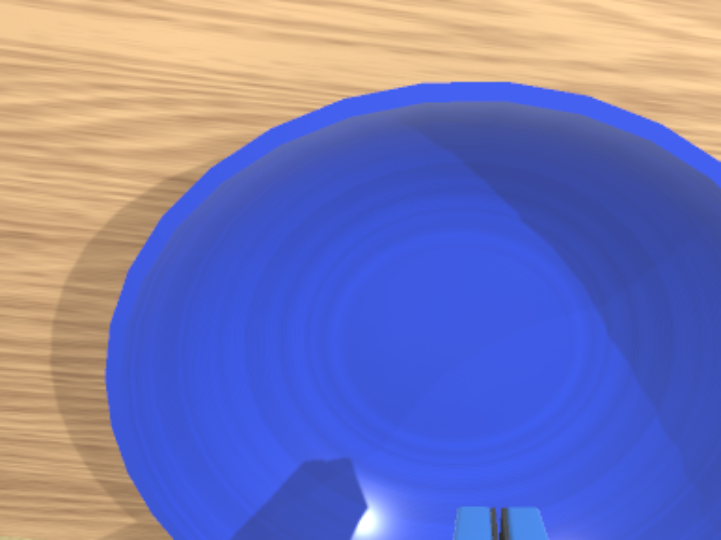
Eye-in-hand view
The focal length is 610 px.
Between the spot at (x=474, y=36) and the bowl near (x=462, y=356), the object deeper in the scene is the bowl near (x=462, y=356).
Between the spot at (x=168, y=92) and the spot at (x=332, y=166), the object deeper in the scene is the spot at (x=168, y=92).
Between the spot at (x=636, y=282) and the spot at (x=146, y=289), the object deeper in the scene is the spot at (x=636, y=282).
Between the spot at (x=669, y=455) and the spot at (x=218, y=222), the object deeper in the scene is the spot at (x=669, y=455).
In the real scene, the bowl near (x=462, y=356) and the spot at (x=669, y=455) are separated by 2.5 inches, point to point.
